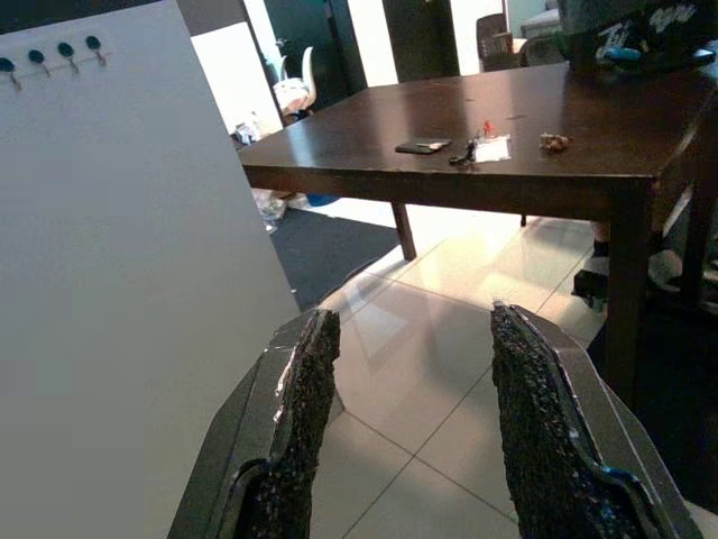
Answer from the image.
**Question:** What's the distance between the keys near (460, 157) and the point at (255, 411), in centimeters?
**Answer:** It's about 72.9 cm.

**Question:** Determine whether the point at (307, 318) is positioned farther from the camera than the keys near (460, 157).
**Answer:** No.

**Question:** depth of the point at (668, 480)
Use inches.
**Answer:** Around 2.6 in.

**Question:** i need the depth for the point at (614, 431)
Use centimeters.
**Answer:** 6.9 cm from the camera.

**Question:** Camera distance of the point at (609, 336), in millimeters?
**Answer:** That's 672 mm.

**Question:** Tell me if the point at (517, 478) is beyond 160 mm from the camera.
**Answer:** No.

